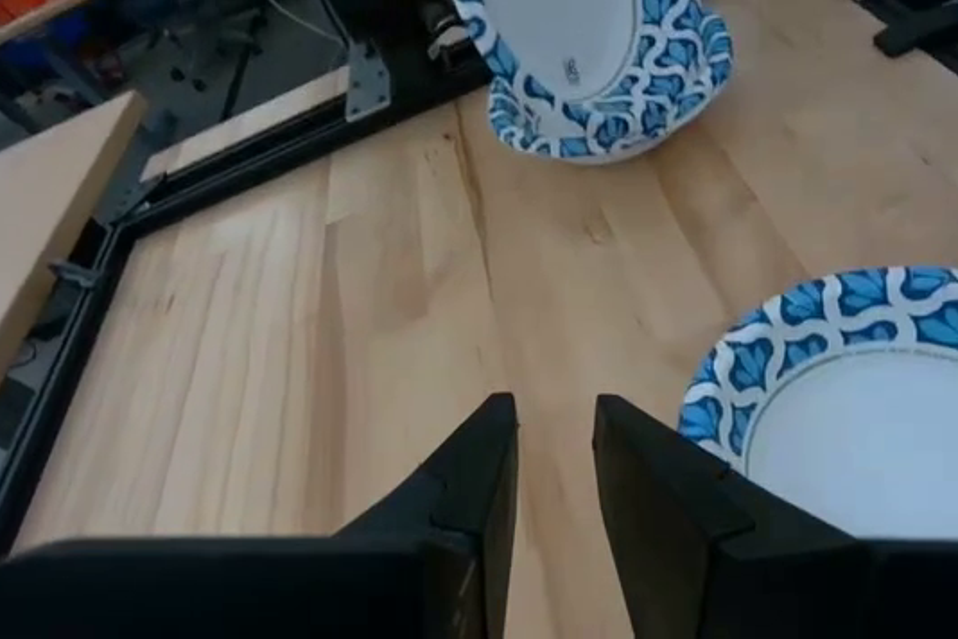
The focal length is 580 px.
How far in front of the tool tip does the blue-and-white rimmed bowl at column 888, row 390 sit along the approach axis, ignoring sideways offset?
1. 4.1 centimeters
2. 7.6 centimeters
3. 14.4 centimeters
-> 3
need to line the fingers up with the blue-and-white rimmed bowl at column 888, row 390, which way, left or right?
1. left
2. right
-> 2
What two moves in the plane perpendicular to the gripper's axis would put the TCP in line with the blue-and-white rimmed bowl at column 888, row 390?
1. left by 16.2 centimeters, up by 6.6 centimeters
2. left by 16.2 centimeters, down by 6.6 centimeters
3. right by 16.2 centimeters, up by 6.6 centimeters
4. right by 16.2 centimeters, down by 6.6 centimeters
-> 4
